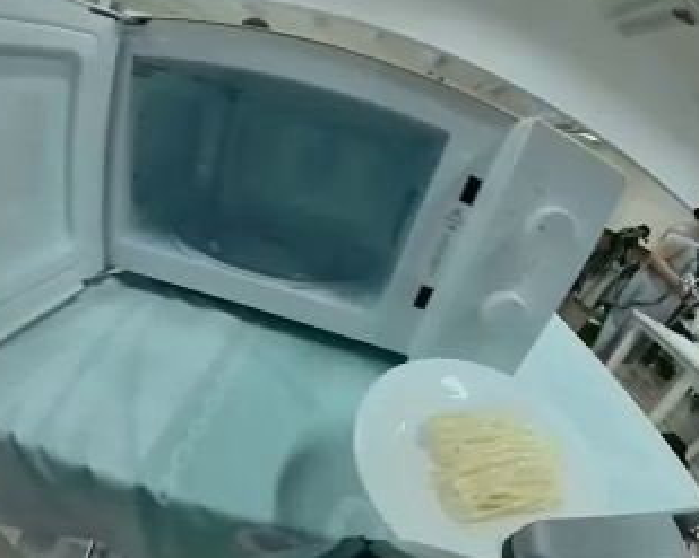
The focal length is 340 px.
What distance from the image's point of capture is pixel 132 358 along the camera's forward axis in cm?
24.4

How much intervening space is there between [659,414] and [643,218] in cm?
399.5

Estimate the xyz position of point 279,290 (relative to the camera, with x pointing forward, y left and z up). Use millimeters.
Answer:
(330, 67, -10)

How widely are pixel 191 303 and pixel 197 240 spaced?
68mm

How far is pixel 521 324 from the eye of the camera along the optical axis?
10.95 inches

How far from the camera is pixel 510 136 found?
9.92 inches

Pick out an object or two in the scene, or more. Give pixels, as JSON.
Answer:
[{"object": "white microwave", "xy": [304, 177]}, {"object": "plate", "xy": [424, 428]}]

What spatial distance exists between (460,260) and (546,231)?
0.07 m

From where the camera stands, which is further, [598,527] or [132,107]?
[132,107]

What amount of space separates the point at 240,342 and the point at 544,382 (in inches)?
16.13

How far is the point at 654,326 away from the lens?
1.58 m

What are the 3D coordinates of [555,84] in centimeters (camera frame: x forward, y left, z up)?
(323.5, -209.4, 218.1)

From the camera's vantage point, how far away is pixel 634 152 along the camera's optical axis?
3314 millimetres

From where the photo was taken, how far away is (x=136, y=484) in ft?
0.51

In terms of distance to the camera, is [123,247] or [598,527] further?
[123,247]

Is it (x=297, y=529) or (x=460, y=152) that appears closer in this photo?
(x=297, y=529)

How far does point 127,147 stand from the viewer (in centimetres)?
29.9

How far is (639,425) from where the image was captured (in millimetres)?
394
